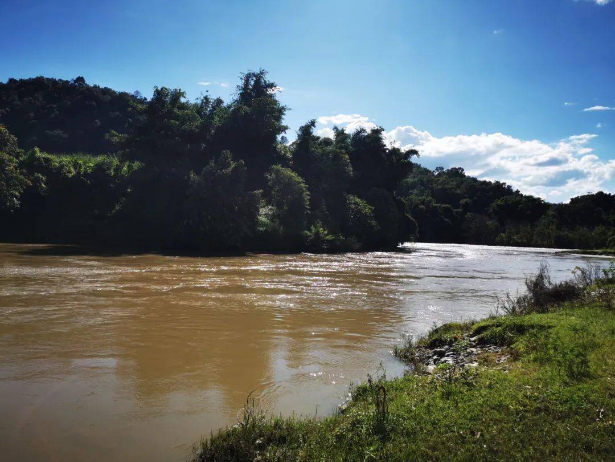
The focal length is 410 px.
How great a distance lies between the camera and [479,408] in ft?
15.1

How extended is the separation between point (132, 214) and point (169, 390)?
2850 cm

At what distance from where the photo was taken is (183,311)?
11.0m

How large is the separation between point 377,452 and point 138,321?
24.7ft

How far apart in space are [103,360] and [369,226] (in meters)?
34.1

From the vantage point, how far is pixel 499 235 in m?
62.0

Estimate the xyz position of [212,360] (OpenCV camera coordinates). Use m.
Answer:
(-1.67, 2.28, 7.29)

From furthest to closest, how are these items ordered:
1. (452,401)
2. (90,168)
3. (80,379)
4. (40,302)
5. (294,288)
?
(90,168)
(294,288)
(40,302)
(80,379)
(452,401)

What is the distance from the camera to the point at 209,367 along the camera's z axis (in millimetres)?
6922

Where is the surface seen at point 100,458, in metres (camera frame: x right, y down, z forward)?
(-2.11, 2.32, 4.22)

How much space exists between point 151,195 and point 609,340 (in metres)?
31.3

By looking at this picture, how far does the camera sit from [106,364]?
6867 mm

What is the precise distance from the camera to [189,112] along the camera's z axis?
3288cm

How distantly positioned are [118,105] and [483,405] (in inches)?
3139

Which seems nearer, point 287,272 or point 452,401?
point 452,401

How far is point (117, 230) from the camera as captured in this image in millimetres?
31406

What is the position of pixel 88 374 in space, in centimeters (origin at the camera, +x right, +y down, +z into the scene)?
(-339, 222, 639)

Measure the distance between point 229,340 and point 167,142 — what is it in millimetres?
26810

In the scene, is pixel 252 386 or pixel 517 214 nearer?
pixel 252 386

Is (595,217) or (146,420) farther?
(595,217)

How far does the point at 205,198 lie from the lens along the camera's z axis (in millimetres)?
28812

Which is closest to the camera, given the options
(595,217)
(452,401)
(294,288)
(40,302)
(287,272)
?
(452,401)

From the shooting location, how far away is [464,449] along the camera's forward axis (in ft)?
12.6
